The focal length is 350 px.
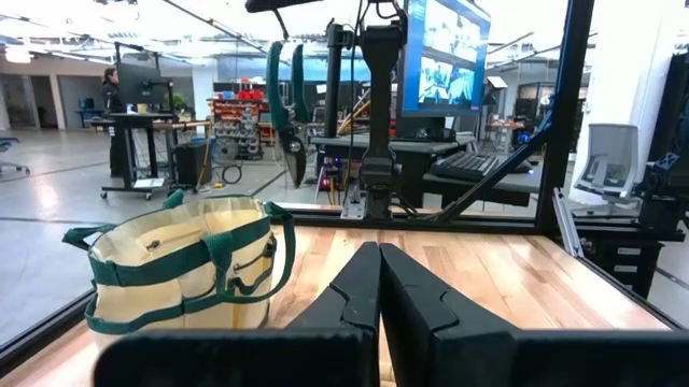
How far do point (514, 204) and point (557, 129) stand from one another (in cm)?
27.0

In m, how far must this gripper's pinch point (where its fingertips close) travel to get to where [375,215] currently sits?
0.627

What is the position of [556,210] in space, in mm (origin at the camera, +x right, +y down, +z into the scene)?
(424, 27, 704)

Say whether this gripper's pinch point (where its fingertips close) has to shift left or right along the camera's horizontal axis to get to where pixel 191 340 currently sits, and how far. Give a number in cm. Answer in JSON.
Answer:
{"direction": "left", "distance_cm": 2.6}

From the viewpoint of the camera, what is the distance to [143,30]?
4.234 meters

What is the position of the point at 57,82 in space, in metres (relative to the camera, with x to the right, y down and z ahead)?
(-3.676, -1.458, 4.370)

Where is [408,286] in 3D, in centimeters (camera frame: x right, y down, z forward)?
(1.3, 1.9, 7.6)

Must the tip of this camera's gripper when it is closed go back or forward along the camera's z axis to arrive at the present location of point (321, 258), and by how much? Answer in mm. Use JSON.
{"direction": "forward", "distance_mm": 466}

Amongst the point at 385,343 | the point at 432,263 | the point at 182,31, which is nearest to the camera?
the point at 385,343

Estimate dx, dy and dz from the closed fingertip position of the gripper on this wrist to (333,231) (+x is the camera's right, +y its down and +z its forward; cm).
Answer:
(-3.8, 4.9, 57.3)

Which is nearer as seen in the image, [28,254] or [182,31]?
[28,254]

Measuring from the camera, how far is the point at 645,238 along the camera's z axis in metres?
0.798

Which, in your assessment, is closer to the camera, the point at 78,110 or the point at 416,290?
the point at 416,290

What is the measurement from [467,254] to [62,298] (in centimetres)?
199.6

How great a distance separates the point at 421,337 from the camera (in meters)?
0.065

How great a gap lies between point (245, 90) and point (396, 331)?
4.785 metres

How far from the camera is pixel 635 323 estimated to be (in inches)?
17.08

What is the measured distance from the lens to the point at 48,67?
14.085 feet

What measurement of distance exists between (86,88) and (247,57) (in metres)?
2.118

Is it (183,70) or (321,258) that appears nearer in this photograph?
(321,258)

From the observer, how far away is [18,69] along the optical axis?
4.208 m

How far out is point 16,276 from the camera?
1859mm

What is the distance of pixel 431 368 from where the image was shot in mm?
60

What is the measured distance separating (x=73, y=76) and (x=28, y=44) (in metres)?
0.507

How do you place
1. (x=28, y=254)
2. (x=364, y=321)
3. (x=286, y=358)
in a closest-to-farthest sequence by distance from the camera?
1. (x=286, y=358)
2. (x=364, y=321)
3. (x=28, y=254)

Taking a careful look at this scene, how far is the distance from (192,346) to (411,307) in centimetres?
4.5

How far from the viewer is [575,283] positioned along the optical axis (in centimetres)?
53.0
